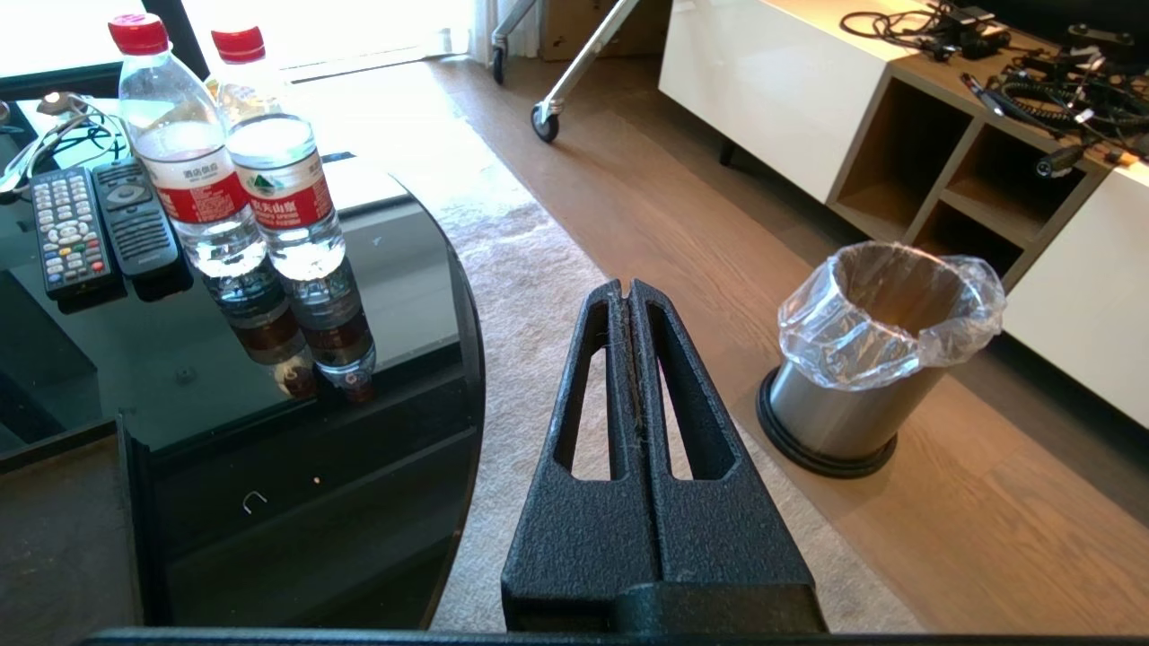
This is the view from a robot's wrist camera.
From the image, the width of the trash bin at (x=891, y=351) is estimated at 22.2 cm.
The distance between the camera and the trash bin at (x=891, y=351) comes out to 70.1 cm.
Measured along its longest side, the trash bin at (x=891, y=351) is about 37.5 cm.
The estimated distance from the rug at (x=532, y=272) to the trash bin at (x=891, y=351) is 71.6 cm.
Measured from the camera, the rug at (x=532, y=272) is 122.1 cm away.
